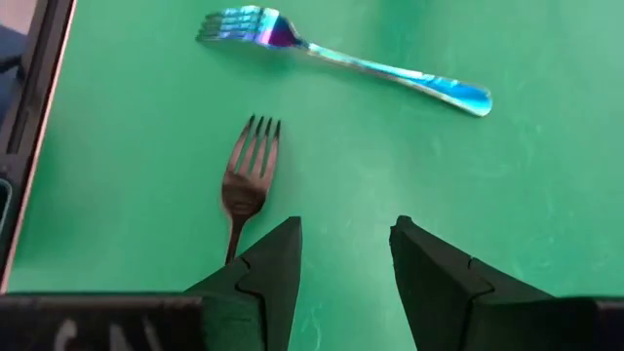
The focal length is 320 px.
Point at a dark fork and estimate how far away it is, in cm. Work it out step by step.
Position in the image: (246, 185)
Endpoints: (226, 253), (260, 133)
Span in pixels = √((260 - 226)² + (253 - 133)²) = 125 px
Real span ≈ 7.4 cm
Distance from the camera = focal length · real span / span in pixels = 320 · 7.4 / 125 = 18.9 cm
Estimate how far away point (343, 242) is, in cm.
18.7
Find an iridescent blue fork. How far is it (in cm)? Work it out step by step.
Position in the image: (248, 23)
Endpoints: (205, 16), (489, 92)
Span in pixels = √((489 - 205)² + (92 - 16)²) = 294 px
Real span ≈ 20.4 cm
Distance from the camera = focal length · real span / span in pixels = 320 · 20.4 / 294 = 22.2 cm
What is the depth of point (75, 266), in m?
0.170
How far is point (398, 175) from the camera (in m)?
0.201
